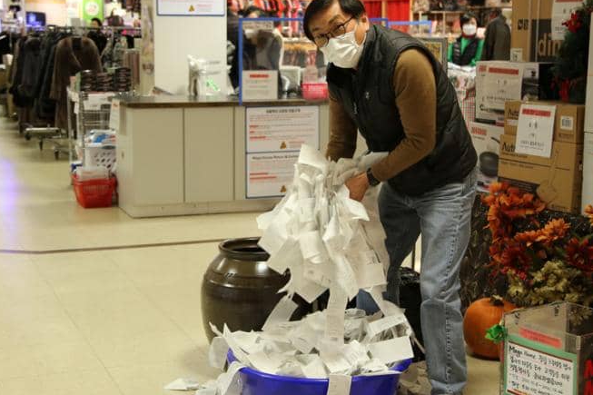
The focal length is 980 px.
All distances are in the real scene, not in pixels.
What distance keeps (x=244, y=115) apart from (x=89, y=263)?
2084mm

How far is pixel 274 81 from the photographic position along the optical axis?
756 cm

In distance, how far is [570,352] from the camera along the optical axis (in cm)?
302

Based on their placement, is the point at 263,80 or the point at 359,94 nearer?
the point at 359,94

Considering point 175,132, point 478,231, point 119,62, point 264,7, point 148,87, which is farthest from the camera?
point 264,7

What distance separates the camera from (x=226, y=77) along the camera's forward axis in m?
8.64

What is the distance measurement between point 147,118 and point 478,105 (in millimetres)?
3299

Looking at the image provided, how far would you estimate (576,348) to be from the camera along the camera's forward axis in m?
3.01

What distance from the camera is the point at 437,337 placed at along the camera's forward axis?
3.43 metres

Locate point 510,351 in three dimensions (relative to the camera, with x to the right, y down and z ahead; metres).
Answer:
(0.70, 0.51, 3.23)

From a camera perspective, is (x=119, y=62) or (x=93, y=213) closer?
(x=93, y=213)

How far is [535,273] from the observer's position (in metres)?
3.60

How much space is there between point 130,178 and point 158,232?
675mm

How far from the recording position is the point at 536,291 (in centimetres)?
358

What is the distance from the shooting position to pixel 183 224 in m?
7.07

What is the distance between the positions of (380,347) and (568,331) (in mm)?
656

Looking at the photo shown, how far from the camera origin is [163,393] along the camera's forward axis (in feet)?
12.3

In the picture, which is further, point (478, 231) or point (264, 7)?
point (264, 7)

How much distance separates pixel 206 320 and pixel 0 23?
741 inches

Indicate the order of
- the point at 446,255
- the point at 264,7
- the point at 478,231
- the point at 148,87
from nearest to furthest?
1. the point at 446,255
2. the point at 478,231
3. the point at 148,87
4. the point at 264,7

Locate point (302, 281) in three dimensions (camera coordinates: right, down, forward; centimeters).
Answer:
(2, 29, 339)

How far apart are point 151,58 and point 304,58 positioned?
1.46 meters

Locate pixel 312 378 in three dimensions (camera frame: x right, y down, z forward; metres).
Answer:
(0.05, 0.60, 3.26)
